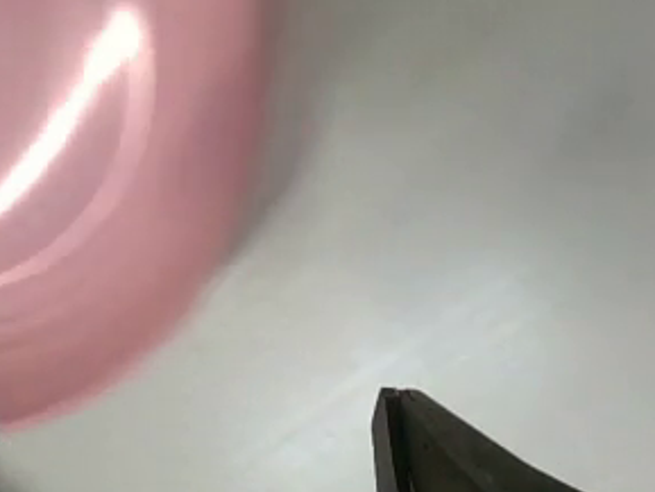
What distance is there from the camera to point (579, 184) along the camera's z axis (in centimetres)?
20.6

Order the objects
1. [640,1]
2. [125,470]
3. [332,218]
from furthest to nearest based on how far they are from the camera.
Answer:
[125,470]
[332,218]
[640,1]

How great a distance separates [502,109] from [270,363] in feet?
0.279

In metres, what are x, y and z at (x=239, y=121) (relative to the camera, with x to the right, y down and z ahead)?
(-0.021, -0.029, 0.207)

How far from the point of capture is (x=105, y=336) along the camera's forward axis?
0.231m

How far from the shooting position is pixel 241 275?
222mm

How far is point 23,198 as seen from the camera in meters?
0.219

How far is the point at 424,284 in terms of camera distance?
0.719 ft

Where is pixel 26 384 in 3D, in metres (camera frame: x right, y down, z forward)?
(-0.080, 0.037, 0.229)

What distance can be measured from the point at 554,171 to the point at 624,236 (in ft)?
0.074

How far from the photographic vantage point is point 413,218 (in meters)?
0.213

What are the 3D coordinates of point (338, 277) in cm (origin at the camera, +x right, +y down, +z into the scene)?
(0.2, 0.8, 22.0)

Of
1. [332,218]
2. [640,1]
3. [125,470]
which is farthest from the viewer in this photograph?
[125,470]

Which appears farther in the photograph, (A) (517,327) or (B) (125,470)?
(B) (125,470)

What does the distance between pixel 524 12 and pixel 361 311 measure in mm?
78

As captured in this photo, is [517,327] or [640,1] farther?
[517,327]

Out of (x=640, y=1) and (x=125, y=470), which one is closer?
(x=640, y=1)

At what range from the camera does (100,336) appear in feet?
0.758

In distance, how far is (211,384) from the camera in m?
0.235

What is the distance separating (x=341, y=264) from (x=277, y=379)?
37mm

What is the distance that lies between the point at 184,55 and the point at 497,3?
0.068 meters

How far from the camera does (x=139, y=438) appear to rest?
24.5cm

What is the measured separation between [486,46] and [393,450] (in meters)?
0.095
